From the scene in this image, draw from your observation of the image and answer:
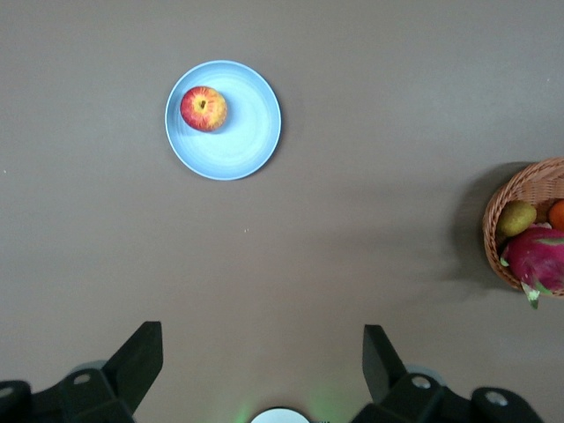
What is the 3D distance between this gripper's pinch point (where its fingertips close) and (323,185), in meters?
0.486

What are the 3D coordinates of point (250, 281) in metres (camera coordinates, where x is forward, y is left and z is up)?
(0.663, 0.066, -0.128)

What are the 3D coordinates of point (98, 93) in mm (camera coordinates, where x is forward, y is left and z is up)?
(593, 327, 213)

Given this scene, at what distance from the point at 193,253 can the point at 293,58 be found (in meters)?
0.396

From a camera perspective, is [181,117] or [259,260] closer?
[181,117]

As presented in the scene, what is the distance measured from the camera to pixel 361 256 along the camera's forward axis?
65.6 centimetres

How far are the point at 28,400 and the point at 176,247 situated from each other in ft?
1.854

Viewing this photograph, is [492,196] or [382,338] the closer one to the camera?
[382,338]

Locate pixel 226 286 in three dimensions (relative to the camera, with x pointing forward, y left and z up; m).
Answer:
(0.664, 0.112, -0.139)

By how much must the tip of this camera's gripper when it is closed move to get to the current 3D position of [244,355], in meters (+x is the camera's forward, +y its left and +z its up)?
(0.529, 0.072, -0.223)

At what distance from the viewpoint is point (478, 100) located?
1.979ft

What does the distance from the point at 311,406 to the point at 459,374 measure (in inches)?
12.48

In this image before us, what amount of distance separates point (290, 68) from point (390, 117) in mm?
197

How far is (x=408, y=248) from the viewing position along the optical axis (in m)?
0.654

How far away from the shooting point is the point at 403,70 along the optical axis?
1.943 ft

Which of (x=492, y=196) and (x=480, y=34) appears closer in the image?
(x=480, y=34)

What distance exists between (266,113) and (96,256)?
0.420 m

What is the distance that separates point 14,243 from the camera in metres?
0.643

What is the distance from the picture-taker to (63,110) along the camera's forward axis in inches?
23.53

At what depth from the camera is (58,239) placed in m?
0.642

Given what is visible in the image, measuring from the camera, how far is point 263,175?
2.048 feet

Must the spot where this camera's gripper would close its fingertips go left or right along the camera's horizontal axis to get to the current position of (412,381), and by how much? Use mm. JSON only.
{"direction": "right", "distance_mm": 51}

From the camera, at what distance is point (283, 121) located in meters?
0.606

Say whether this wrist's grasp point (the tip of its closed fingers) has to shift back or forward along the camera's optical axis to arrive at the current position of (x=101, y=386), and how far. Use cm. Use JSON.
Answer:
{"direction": "back", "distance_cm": 6.4}

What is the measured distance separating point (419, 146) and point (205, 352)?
575mm

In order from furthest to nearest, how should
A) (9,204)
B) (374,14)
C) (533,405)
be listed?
(533,405)
(9,204)
(374,14)

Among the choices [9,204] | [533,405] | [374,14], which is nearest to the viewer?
[374,14]
